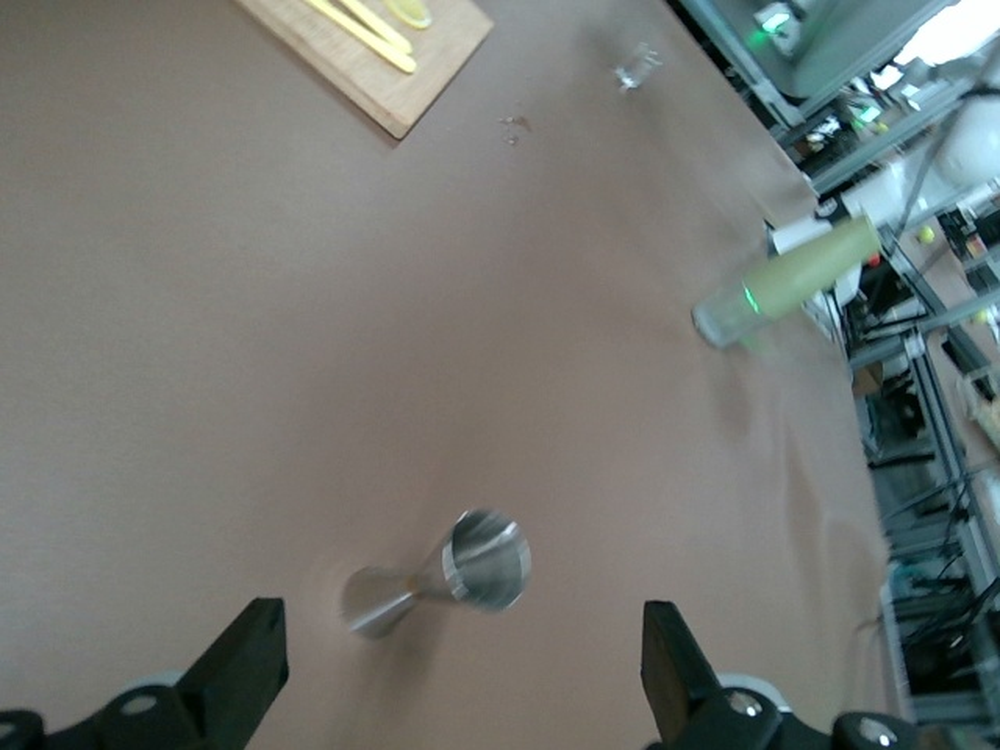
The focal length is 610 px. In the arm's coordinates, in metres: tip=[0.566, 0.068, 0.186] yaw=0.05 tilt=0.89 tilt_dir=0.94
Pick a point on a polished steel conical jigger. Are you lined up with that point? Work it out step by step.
Polished steel conical jigger: at (477, 569)
Going straight down, the gripper lands at: (241, 678)
Error right in the picture ≈ 0.072 m
Error up in the picture ≈ 0.043 m
Picture right, in the arm's axes = (cos(yaw), sin(yaw)) = (cos(0.05), sin(0.05)) = (0.999, 0.050)
Picture up, in the arm's axes = (-sin(yaw), cos(yaw)) = (-0.050, 0.999)
Move = error right × picture right + error up × picture up = 0.072 × (0.999, 0.050) + 0.043 × (-0.050, 0.999) = (0.070, 0.047) m
Goal = tip + move = (0.566, 0.068) + (0.070, 0.047) = (0.636, 0.115) m
Length of the move = √(0.070² + 0.047²) = 0.084 m
Lined up (within 0.02 m)? 0.084 ≥ 0.02, so no
